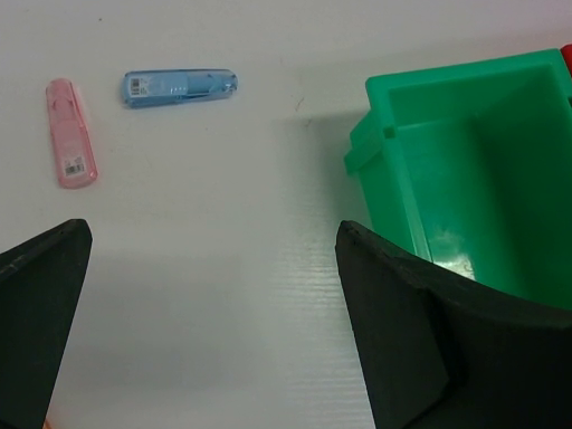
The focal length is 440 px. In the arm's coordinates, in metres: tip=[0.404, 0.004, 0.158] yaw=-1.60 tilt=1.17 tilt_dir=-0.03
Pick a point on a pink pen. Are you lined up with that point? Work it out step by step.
Pink pen: at (76, 170)
Spot straight below the gripper: (221, 269)
Offset right in the image ≈ -0.101 m
Offset up in the image ≈ 0.067 m
Image right, in the arm's axes = (cos(yaw), sin(yaw)) = (cos(-1.60), sin(-1.60)) = (-0.029, -1.000)
Image up, in the arm's axes = (-sin(yaw), cos(yaw)) = (1.000, -0.029)
Move = offset right × image right + offset up × image up = -0.101 × (-0.029, -1.000) + 0.067 × (1.000, -0.029) = (0.070, 0.099) m
Target = tip + move = (0.404, 0.004) + (0.070, 0.099) = (0.474, 0.103) m
Length of the move = √(0.070² + 0.099²) = 0.121 m
Lined up (within 0.02 m)? 0.121 ≥ 0.02, so no
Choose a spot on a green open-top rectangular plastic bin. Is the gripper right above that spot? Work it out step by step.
Green open-top rectangular plastic bin: at (464, 155)
Spot straight below the gripper: (221, 269)
Offset right in the image ≈ 0.177 m
Offset up in the image ≈ 0.078 m
Image right, in the arm's axes = (cos(yaw), sin(yaw)) = (cos(-1.60), sin(-1.60)) = (-0.029, -1.000)
Image up, in the arm's axes = (-sin(yaw), cos(yaw)) = (1.000, -0.029)
Move = offset right × image right + offset up × image up = 0.177 × (-0.029, -1.000) + 0.078 × (1.000, -0.029) = (0.073, -0.179) m
Target = tip + move = (0.404, 0.004) + (0.073, -0.179) = (0.477, -0.175) m
Length of the move = √(0.073² + (-0.179)²) = 0.193 m
Lined up (within 0.02 m)? 0.193 ≥ 0.02, so no
